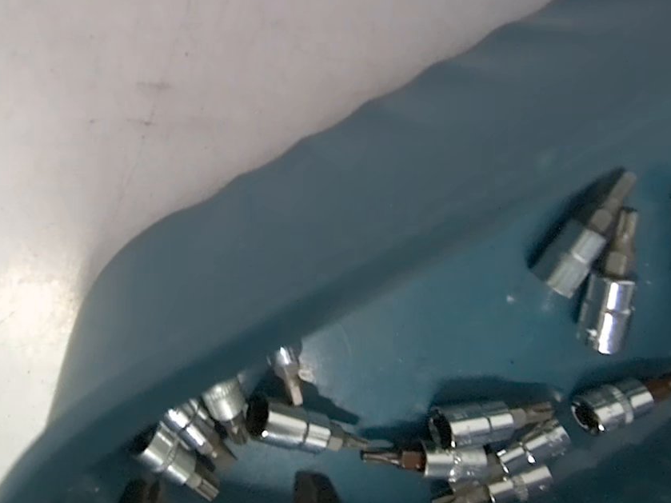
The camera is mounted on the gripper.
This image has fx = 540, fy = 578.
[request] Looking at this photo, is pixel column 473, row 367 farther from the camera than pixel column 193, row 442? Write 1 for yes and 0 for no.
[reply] 1
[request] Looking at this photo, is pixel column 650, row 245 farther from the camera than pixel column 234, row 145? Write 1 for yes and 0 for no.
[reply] 1
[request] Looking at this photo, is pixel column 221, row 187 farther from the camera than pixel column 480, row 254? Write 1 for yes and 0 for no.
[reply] 0
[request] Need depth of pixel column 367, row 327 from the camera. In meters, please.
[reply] 0.153
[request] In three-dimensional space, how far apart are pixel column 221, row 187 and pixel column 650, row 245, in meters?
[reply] 0.122
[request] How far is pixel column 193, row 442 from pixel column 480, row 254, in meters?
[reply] 0.087
